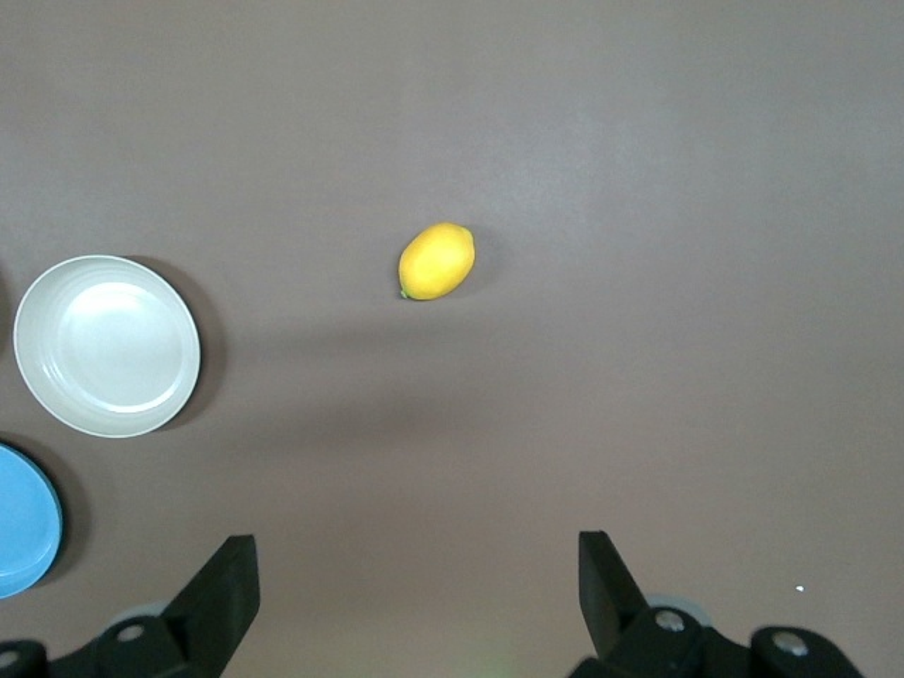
Input: On which side should I place a label so it sits over the beige-pink plate seen at (x=108, y=345), right or left?
Output: left
Input: Hit the beige-pink plate seen at (x=108, y=345) from its right side, as seen in the image: would it move toward the picture's middle?
Output: no
